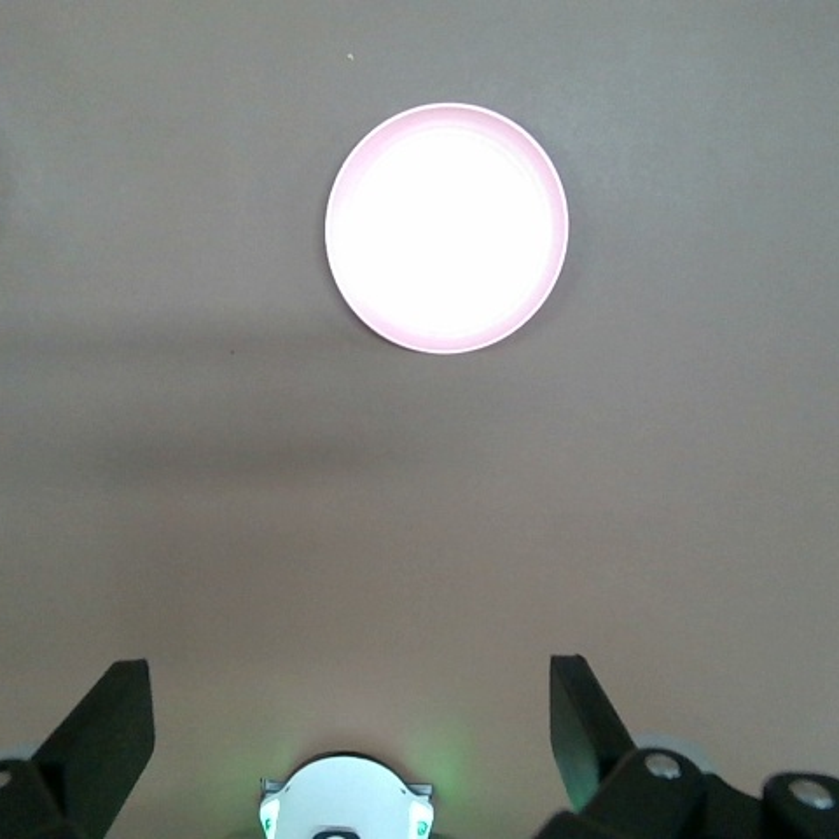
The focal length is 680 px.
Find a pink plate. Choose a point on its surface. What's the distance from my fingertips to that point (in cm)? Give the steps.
Where the fingertips would meet: at (351, 668), depth ≈ 16.4 cm
Pink plate: at (448, 226), depth ≈ 56.1 cm
Ahead = object depth - fingertip depth = 56.1 - 16.4 = 39.7 cm
Right of the fingertips ≈ 5.4 cm
Down from the fingertips ≈ -22.2 cm
Distance = sqrt(ahead^2 + right^2 + down^2) = sqrt(39.7^2 + 5.4^2 + (-22.2)^2) = 45.8 cm
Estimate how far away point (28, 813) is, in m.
0.095
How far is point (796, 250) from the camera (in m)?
0.565
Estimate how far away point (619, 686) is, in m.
0.682
